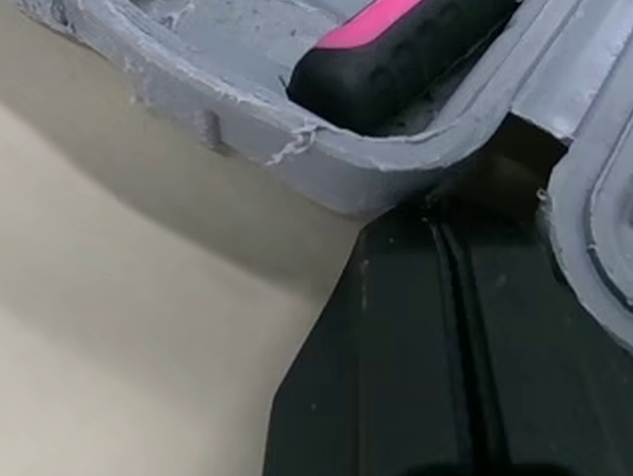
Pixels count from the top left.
Could you estimate how far the point at (553, 101) is from the camera? A rough figure will do.
Around 9cm

What distance separates pixel (79, 61) from the camera? A rough figure will do.
Around 11cm

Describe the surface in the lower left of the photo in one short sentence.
It is a plain, smooth beige surface with soft shadows across it.

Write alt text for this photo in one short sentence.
A dark gripper reaches toward a worn grey plastic case holding a black and pink object.

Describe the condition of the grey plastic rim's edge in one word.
Frayed

How far do you reckon pixel (281, 25) is from the point at (553, 101)? A rough figure will do.
Around 4cm

